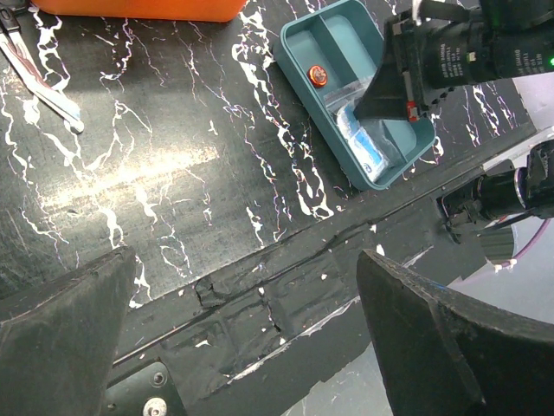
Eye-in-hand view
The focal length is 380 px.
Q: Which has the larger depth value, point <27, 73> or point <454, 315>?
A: Point <27, 73>
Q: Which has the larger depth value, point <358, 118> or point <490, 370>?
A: Point <358, 118>
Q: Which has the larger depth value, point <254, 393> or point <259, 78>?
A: Point <259, 78>
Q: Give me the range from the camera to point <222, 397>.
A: 33 centimeters
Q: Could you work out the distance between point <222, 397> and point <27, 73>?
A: 33 centimeters
